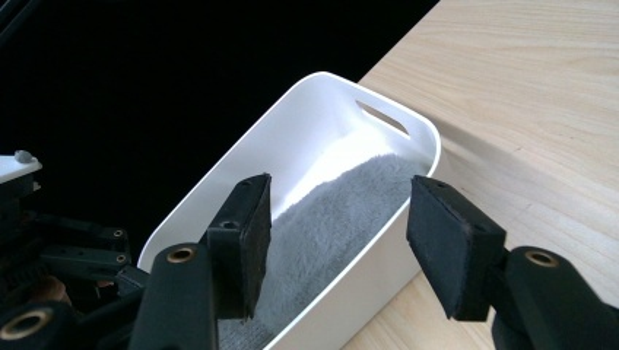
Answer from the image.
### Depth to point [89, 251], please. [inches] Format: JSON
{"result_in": 8}

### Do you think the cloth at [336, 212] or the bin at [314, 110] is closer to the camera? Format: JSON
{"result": "cloth"}

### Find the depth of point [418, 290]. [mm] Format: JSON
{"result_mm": 244}

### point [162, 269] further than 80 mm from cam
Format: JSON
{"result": false}

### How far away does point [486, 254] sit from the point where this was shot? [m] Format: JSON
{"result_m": 0.07}

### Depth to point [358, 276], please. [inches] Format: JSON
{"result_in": 7}

